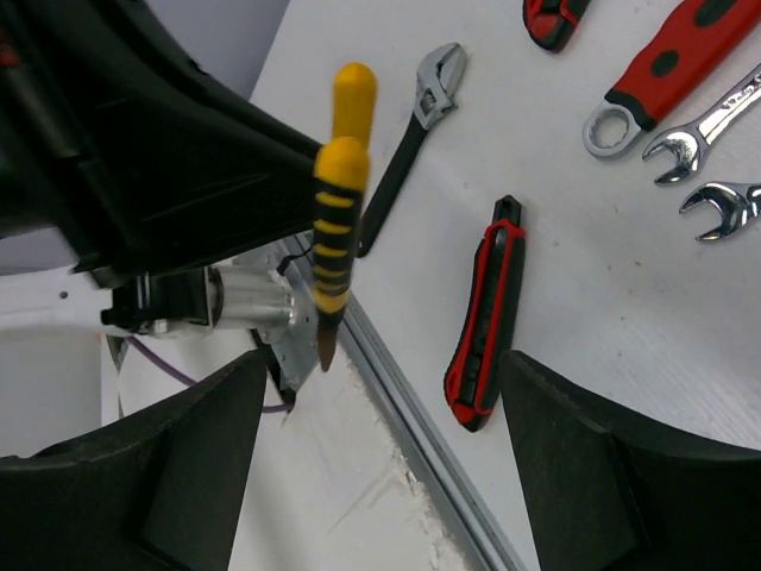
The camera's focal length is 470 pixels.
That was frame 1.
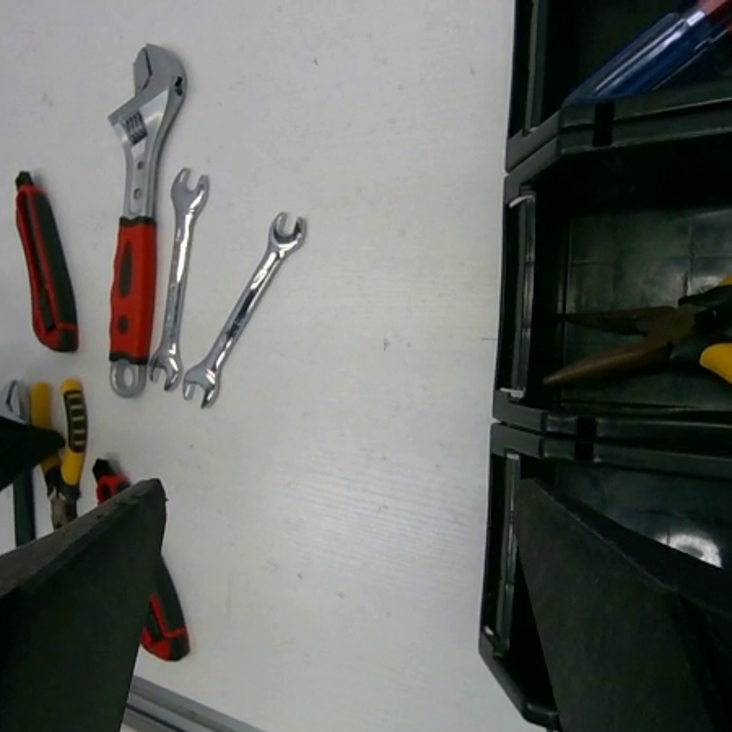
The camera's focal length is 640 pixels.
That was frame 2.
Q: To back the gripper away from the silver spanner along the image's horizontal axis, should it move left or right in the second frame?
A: right
